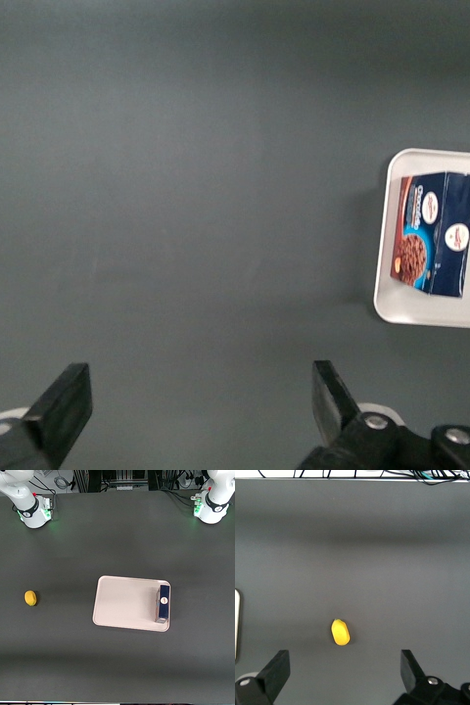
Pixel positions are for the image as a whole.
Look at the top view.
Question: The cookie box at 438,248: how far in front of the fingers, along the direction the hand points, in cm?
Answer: 30.0

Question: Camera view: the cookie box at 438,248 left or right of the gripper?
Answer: right

